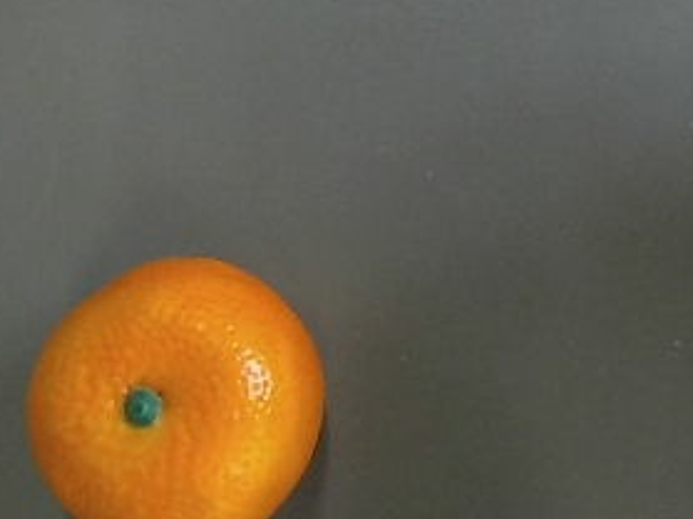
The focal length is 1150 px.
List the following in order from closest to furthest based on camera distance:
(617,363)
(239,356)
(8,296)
(239,356) → (617,363) → (8,296)

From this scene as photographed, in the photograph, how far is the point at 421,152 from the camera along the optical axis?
32.5cm

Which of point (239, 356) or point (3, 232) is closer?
point (239, 356)

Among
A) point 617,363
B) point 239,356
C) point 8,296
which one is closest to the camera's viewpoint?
point 239,356

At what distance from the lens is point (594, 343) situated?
12.37 inches

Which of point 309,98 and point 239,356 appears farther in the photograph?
point 309,98

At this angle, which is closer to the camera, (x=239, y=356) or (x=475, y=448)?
(x=239, y=356)

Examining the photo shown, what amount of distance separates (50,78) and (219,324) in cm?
11.0

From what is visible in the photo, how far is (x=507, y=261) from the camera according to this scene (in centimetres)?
31.9

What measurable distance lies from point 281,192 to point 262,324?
0.196 feet

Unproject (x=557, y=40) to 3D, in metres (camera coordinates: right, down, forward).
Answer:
(0.061, -0.063, 0.324)

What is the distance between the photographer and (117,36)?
339 millimetres

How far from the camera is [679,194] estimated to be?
0.315 meters

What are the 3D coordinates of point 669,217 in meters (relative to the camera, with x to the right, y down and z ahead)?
(0.090, -0.012, 0.315)

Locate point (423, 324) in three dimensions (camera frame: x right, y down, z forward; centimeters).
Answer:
(2.1, 1.8, 32.0)

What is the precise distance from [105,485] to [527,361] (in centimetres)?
11.6

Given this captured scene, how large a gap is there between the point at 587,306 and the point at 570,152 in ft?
0.143

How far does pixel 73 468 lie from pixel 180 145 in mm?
102

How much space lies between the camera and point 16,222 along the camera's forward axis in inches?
13.29

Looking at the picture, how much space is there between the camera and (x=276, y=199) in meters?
0.329

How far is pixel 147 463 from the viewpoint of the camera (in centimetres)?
26.9

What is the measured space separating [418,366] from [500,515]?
0.149 feet

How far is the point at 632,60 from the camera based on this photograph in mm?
320
